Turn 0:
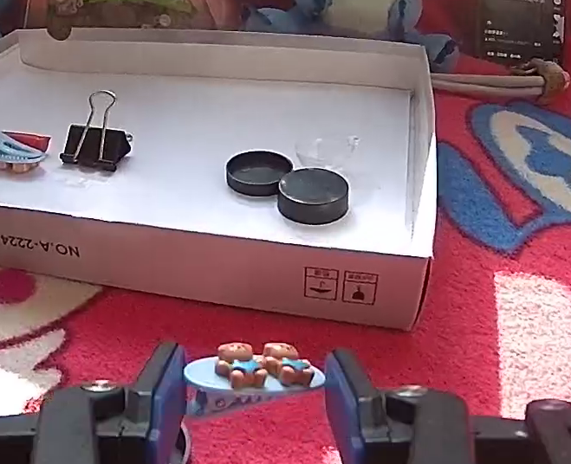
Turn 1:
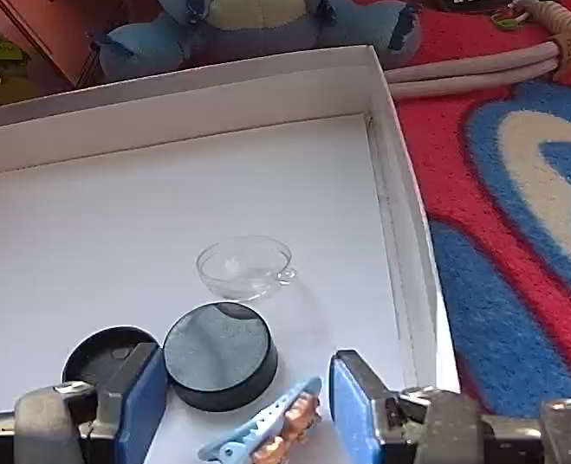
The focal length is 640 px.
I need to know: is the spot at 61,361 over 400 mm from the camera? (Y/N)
N.
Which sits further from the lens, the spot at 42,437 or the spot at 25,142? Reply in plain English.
The spot at 25,142, I'd say.
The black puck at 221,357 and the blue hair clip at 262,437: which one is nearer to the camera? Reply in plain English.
It's the blue hair clip.
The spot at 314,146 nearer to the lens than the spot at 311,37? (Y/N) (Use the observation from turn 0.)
Y.
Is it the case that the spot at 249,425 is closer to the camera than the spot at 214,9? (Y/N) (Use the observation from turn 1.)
Y.
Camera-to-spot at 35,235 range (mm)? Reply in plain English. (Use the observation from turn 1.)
I'd say 249 mm.
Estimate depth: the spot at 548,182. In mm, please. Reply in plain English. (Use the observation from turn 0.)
It's roughly 322 mm from the lens.
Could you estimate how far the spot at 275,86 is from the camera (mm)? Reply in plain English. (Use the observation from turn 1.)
Roughly 260 mm.
